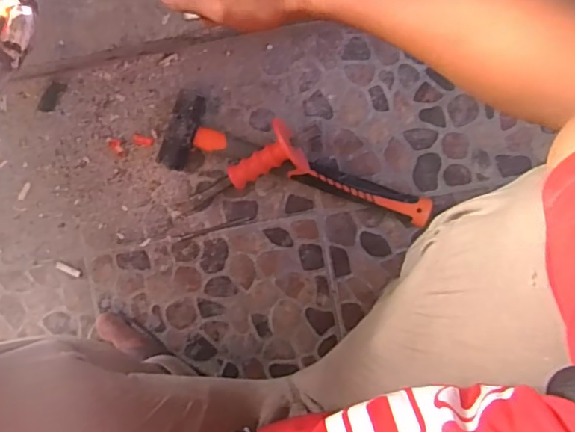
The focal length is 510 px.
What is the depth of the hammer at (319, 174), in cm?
68.8
